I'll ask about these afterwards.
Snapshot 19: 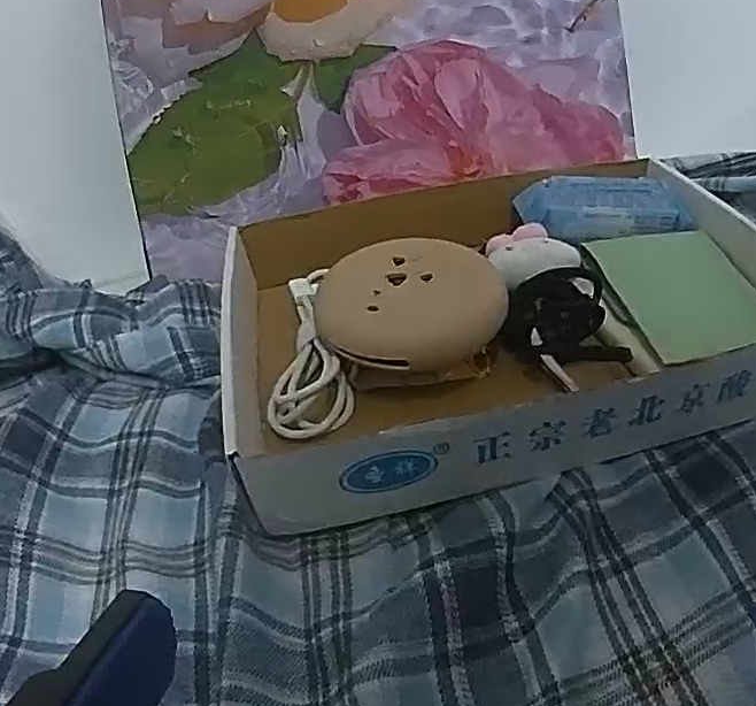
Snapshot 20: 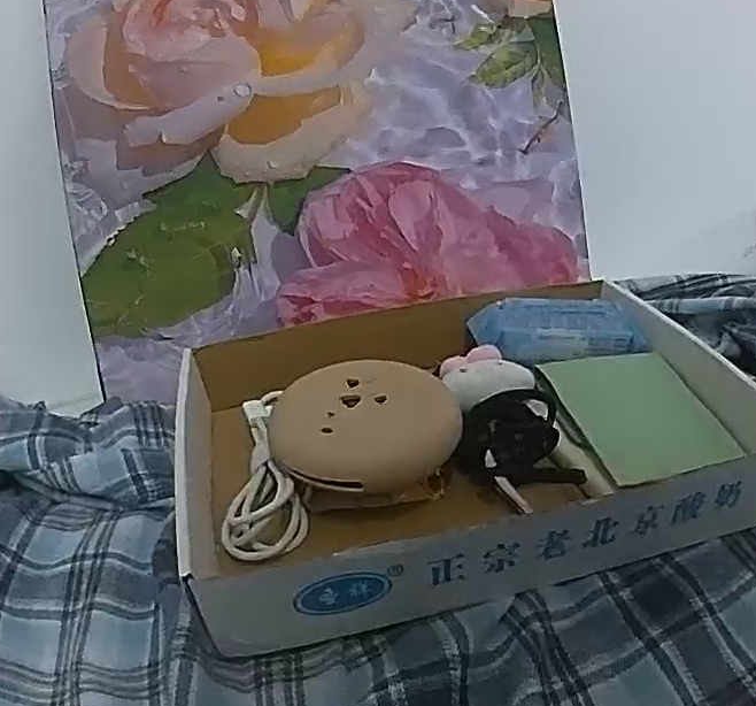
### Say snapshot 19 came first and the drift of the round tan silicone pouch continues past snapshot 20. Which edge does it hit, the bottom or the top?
the bottom

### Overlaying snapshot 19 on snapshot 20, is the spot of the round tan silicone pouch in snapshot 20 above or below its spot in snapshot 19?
below

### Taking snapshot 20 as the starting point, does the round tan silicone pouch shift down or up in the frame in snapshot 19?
up

